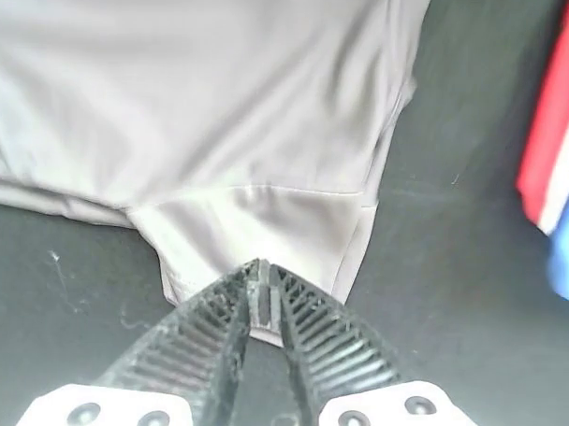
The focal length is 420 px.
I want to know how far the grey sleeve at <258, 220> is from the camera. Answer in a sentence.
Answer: Measured from the camera, the grey sleeve at <258, 220> is 26.0 centimetres away.
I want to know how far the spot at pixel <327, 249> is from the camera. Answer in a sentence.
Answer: Measured from the camera, the spot at pixel <327, 249> is 26.3 centimetres away.
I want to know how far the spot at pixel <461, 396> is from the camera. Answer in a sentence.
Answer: Measured from the camera, the spot at pixel <461, 396> is 27.7 centimetres away.
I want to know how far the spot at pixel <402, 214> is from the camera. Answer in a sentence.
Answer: Measured from the camera, the spot at pixel <402, 214> is 26.1 centimetres away.
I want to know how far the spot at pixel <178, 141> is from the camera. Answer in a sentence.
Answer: Measured from the camera, the spot at pixel <178, 141> is 25.5 centimetres away.
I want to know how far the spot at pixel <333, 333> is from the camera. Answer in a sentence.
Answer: Measured from the camera, the spot at pixel <333, 333> is 9.8 centimetres away.
